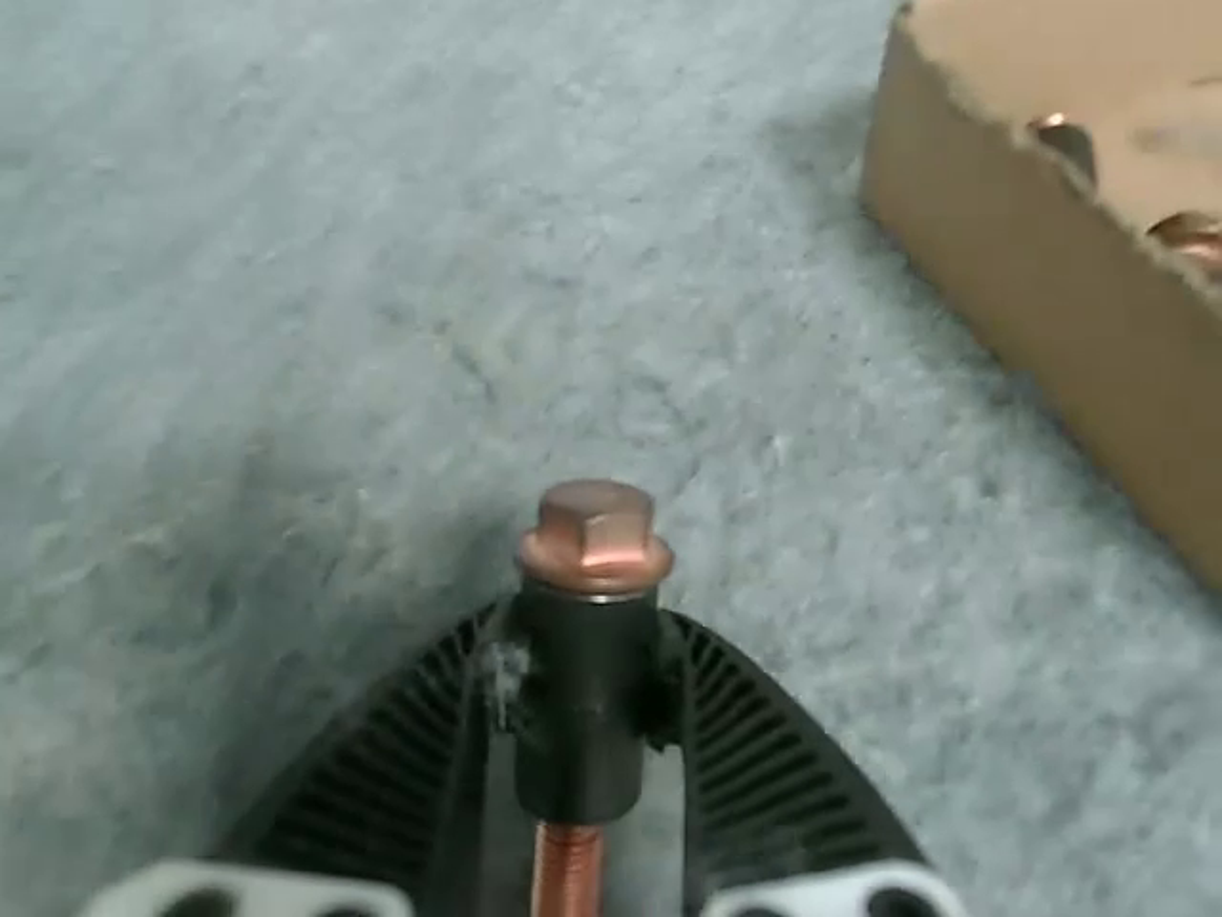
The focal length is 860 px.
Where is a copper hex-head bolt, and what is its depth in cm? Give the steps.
Position in the image: (594, 537)
Edges: (524, 537), (659, 537)
Apparent size = 659 - 524 = 135 px
Actual size ≈ 1.7 cm
Distance from the camera = focal length × actual size / apparent size = 860 × 1.7 / 135 = 10.8 cm
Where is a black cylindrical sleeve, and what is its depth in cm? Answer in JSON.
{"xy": [575, 717], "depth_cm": 10.7}
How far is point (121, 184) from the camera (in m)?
0.239
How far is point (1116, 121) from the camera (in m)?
0.230
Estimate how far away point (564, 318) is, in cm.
20.3
